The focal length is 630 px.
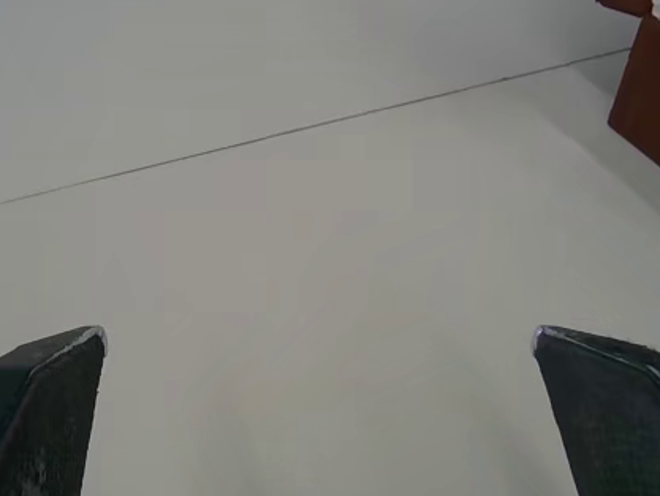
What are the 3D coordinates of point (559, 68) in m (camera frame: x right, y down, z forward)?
(0.118, -0.092, 0.342)

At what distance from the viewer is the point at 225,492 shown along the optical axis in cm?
18.1

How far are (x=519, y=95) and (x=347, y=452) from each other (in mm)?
214

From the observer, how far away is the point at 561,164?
288mm

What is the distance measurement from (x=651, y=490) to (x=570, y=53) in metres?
0.320

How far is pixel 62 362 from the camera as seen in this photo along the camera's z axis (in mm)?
77

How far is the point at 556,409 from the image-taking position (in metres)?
0.096

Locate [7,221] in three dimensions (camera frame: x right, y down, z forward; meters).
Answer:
(-0.155, -0.013, 0.287)

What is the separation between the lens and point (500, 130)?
307mm

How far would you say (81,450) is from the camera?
3.27 inches

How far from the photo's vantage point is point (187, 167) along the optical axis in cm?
30.6

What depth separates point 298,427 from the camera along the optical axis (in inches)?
7.73

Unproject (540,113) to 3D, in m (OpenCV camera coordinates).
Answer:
(0.101, -0.064, 0.316)

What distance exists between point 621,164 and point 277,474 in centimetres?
20.2

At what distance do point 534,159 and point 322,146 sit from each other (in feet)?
0.317

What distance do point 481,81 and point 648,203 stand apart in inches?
4.33

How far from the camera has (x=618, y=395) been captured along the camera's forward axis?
0.265 ft
